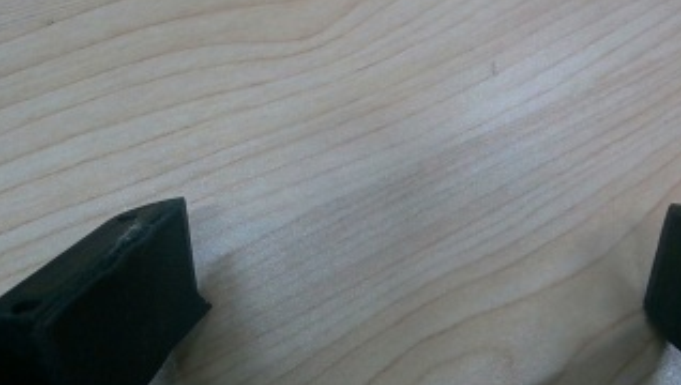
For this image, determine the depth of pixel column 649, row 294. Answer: 8.6 centimeters
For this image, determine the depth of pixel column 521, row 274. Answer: 9.4 centimeters
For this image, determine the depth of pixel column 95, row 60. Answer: 12.6 centimeters
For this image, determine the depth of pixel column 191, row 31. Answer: 12.9 centimeters
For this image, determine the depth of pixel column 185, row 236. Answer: 8.2 centimeters
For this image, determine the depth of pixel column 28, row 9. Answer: 13.6 centimeters
